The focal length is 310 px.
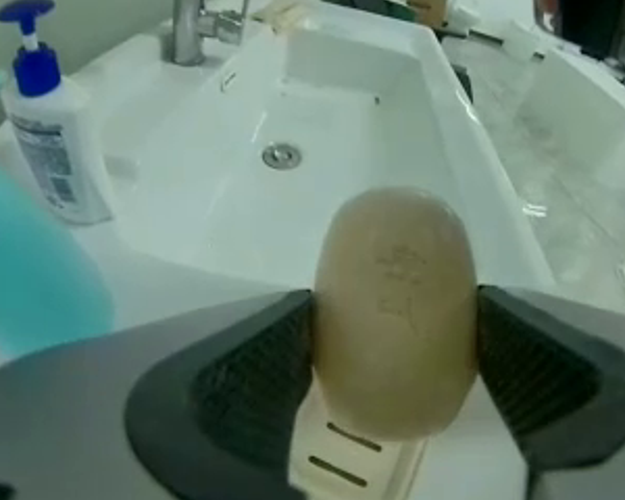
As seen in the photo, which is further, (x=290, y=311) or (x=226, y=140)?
(x=226, y=140)

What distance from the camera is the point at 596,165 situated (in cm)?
150.4

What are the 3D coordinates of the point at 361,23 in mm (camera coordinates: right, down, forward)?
(100, -552, 634)

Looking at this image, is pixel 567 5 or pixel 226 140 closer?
pixel 567 5

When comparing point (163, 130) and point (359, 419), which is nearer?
point (359, 419)

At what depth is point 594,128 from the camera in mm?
1471

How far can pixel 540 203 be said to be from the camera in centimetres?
145.1

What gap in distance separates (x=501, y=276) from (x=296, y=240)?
10.34 inches

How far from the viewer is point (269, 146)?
0.532 meters

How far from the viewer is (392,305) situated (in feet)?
0.315

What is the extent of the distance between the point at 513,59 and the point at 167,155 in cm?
435.0

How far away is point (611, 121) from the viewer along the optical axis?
1.343 meters

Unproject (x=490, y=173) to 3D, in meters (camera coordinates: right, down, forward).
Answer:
(0.206, -0.079, 0.319)

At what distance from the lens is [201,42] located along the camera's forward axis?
0.378 meters

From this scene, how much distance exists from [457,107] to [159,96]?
0.424 meters

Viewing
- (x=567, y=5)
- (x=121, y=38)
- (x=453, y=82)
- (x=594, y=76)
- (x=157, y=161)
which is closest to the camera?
(x=567, y=5)

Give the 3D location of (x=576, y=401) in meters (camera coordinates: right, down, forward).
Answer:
(0.052, 0.037, 0.054)

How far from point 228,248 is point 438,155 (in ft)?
1.005

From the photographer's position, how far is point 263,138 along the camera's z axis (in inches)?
21.25

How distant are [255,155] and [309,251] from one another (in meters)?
0.199

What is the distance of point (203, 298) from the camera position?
240 mm

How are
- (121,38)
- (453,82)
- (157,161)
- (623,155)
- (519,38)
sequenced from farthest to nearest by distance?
(519,38) → (623,155) → (121,38) → (453,82) → (157,161)

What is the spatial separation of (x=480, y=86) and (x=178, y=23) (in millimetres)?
2809
